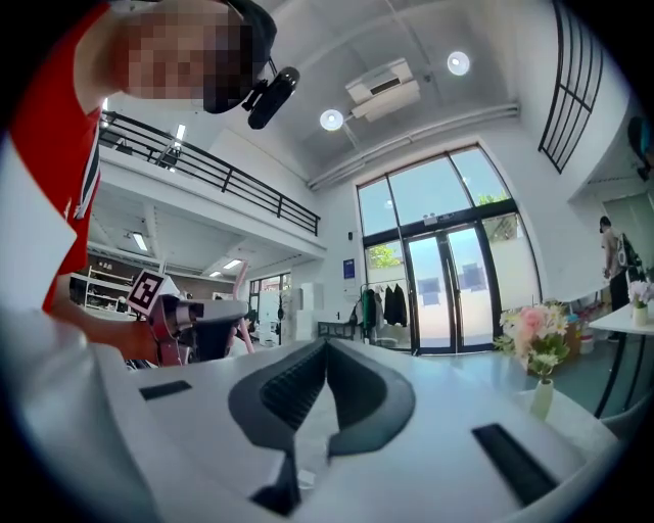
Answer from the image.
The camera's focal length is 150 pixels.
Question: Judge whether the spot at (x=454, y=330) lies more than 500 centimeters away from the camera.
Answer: Nope

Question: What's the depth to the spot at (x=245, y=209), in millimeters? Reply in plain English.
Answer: The spot at (x=245, y=209) has a depth from the camera of 2600 millimeters.

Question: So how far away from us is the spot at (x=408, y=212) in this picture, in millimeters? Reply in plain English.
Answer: The spot at (x=408, y=212) appears at a camera distance of 3182 millimeters.

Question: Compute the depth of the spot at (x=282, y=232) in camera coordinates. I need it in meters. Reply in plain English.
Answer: Measured from the camera, the spot at (x=282, y=232) is 3.21 meters away.

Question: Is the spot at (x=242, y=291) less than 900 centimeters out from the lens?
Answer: Yep

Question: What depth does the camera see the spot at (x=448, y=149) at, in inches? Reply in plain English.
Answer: The estimated depth of the spot at (x=448, y=149) from the camera is 106 inches.

